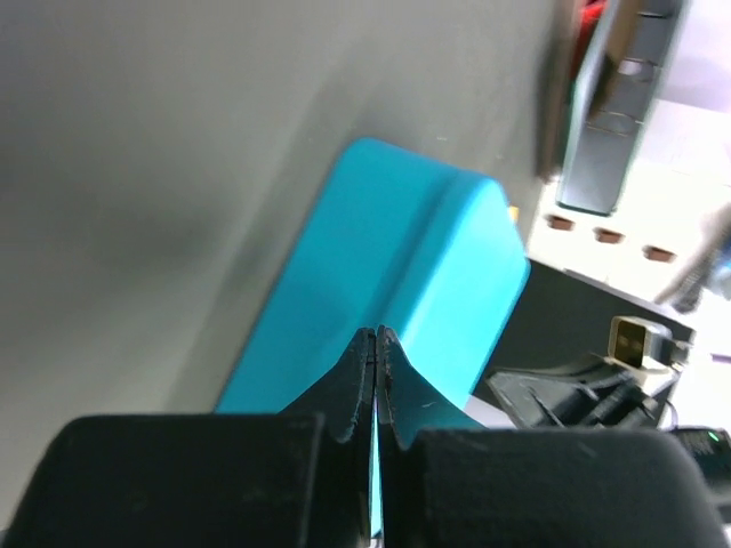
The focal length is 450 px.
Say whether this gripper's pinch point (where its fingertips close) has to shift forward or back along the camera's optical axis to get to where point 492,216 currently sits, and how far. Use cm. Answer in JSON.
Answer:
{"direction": "forward", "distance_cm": 3.7}

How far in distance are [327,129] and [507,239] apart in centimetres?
10.7

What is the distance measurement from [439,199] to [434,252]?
21 millimetres

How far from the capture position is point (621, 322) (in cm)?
41.7

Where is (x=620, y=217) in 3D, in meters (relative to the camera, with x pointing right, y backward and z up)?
(0.389, -0.691, 0.090)

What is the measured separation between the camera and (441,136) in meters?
0.271

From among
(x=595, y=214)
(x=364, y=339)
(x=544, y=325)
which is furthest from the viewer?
(x=544, y=325)

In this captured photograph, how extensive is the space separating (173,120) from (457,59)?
0.598ft

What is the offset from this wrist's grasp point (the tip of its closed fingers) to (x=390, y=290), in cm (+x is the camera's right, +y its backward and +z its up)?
(0.6, -1.4, 1.3)

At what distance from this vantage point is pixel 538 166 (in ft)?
1.977

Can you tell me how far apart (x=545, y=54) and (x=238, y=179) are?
1.201ft

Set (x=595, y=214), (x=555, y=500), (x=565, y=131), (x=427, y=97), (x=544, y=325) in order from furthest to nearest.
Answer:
(x=544, y=325) > (x=595, y=214) > (x=565, y=131) > (x=427, y=97) > (x=555, y=500)

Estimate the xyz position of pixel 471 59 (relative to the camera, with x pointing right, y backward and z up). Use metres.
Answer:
(0.059, -0.261, 0.126)

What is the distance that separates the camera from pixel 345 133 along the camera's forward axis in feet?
0.599

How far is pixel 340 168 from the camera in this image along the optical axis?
184 millimetres

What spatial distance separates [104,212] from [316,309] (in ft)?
0.276

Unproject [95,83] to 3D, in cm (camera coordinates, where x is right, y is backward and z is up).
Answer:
(-5.9, -9.5, 4.1)

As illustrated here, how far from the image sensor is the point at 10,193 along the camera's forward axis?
0.294 ft

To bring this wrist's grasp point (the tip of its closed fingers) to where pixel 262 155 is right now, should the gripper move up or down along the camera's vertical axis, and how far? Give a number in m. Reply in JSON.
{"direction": "up", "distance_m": 0.058}

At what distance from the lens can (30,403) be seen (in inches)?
4.40

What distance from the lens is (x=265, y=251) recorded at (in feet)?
0.557

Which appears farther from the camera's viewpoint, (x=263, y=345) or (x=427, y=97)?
(x=427, y=97)

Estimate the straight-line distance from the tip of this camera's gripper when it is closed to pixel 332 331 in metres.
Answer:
0.025

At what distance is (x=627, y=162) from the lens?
0.577 metres

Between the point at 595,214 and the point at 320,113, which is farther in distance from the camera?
the point at 595,214

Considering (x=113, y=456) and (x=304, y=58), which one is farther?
(x=304, y=58)

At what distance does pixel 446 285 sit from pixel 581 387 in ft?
0.864
